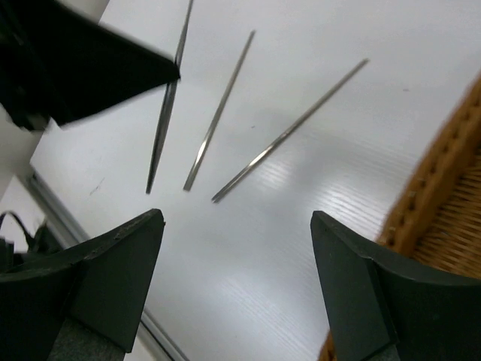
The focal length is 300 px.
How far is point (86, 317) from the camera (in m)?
0.080
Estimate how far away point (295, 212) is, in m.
0.309
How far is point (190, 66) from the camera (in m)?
0.444
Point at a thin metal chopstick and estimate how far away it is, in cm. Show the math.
Location: (328, 95)
Edge pixels: (213, 202), (367, 58)
Apparent size = √((367 − 213)² + (202 − 58)²) = 211 px
Physical size ≈ 23.5 cm
Distance from the camera = focal length × physical size / apparent size = 300 × 23.5 / 211 = 33.4 cm
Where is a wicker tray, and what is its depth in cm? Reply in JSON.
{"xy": [433, 223], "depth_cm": 23.7}
